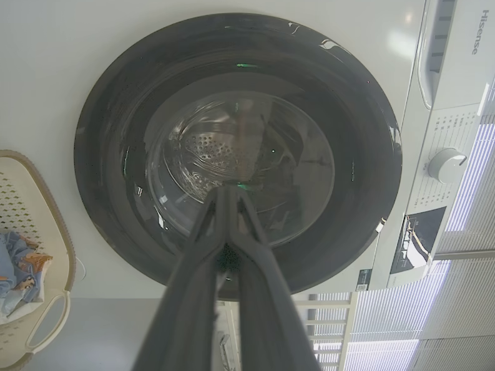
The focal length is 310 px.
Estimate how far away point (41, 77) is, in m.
0.411
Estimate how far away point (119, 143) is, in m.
0.428
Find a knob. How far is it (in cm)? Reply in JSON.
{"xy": [446, 166], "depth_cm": 44.4}
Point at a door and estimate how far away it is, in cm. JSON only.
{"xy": [116, 102], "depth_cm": 39.5}
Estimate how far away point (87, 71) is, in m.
0.405
